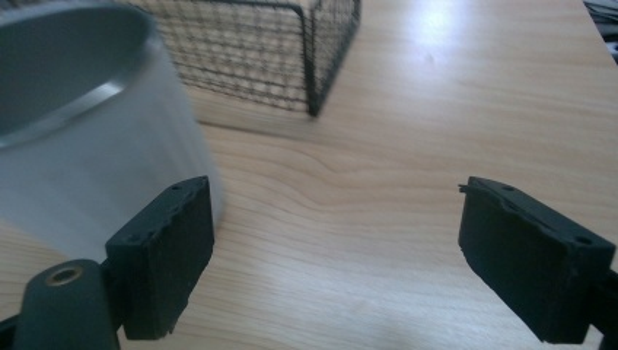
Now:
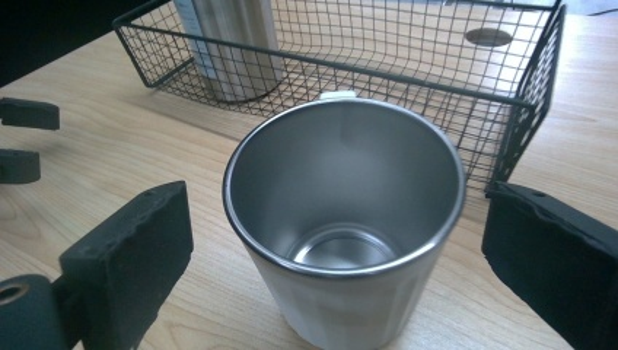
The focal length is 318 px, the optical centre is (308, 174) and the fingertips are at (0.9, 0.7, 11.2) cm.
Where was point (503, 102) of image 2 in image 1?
[274, 7]
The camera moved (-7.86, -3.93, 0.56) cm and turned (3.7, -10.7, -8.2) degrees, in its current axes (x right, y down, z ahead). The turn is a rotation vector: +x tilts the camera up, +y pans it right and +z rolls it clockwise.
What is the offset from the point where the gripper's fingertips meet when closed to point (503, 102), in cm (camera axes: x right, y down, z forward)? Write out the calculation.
Same point in image 1: (274, 7)
Lens distortion: small
Without the rotation = (274, 7) rotated by (-3.7, 10.7, 8.2) degrees = (356, 33)
Shift in x = 356 - 503 = -147 px
Pixels from centre = 356 - 308 = 48 px
Depth = (focal length · move right - pixels from centre · move ahead) / shift = (318 · (-7.86) - 48 · 0.56) / (-147) = (-2499.48 - 26.88) / (-147) = -2526.36 / (-147) = 17.2 cm
Right of the camera ≈ 10.7 cm
Down from the camera ≈ -3.9 cm
Offset = (right, down, depth) - fingertips = (10.7, -3.9, 17.2) - (0.9, 0.7, 11.2) = (9.8, -4.6, 6.0) cm
Would the fingertips close on that exact spot? no
